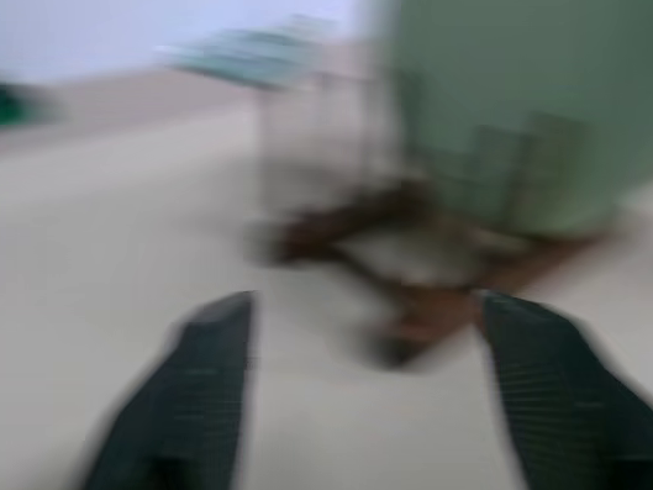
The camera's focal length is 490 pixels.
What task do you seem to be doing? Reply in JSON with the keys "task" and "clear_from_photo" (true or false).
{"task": "unknown; the view is blurred and the gripper isn't visibly holding anything", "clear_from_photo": false}
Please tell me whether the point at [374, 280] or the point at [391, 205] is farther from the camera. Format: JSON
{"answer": "point at [391, 205]"}
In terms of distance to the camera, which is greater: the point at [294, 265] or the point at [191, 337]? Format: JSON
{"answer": "point at [294, 265]"}
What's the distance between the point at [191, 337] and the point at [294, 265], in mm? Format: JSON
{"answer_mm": 191}
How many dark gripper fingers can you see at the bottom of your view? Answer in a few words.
Two fingers
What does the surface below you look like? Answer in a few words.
A plain, pale grey or off-white surface
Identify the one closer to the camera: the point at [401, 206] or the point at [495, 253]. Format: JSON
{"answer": "point at [495, 253]"}
